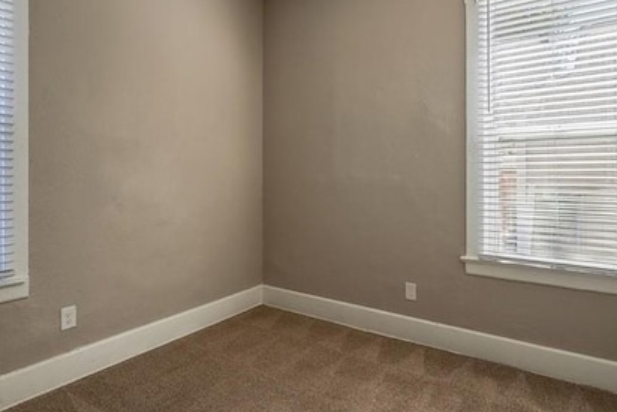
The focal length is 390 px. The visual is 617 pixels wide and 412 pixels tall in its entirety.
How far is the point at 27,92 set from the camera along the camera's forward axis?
1.88 m

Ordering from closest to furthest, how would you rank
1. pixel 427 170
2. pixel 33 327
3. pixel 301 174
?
pixel 33 327 < pixel 427 170 < pixel 301 174

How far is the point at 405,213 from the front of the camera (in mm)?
2728

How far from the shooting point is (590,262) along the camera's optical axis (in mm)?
2111

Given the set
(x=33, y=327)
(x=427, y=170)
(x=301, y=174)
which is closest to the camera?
(x=33, y=327)

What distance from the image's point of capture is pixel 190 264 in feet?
9.30

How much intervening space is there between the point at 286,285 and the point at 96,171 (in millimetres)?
1741

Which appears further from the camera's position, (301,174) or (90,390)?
(301,174)

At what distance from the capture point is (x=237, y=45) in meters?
3.08

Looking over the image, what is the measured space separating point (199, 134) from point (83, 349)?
1.53m

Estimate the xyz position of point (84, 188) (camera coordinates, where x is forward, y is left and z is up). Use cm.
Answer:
(217, 126, 11)

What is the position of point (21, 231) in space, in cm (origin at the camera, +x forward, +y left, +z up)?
(191, 141, -12)

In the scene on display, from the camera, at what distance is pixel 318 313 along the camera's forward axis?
3141mm

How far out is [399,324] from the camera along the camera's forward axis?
9.11 ft

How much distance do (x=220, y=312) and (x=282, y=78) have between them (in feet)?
6.39

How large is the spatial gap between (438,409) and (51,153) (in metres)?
2.33

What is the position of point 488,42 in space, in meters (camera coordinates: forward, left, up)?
(2.31, -1.09, 0.99)

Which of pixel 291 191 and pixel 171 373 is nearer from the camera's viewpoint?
pixel 171 373

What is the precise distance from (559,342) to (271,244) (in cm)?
210

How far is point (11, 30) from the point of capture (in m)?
1.81

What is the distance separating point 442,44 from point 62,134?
7.61ft

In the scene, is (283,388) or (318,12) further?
(318,12)

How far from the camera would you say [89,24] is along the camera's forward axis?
2.10 metres
